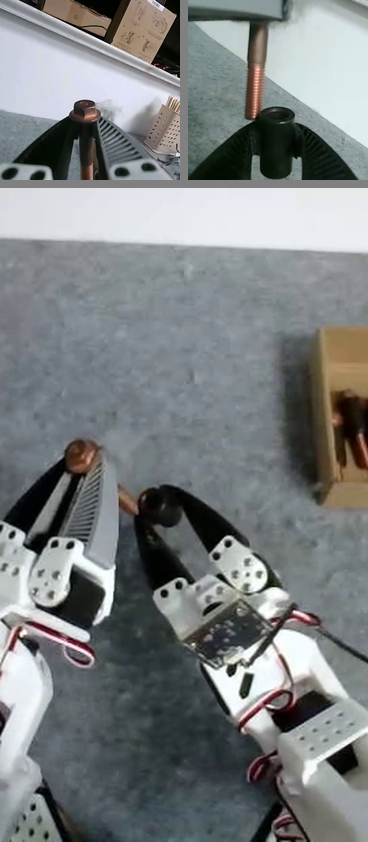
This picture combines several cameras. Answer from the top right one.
Give me a length estimate for the black sleeve at (275, 138). Give it in millimetres. Digits only.
Answer:
39
narrower than 50 mm, the black sleeve at (275, 138)?
Answer:
Yes.
Estimate how far from the lens the black sleeve at (275, 138) is. Give it in millimetres. Digits only.
Answer:
110
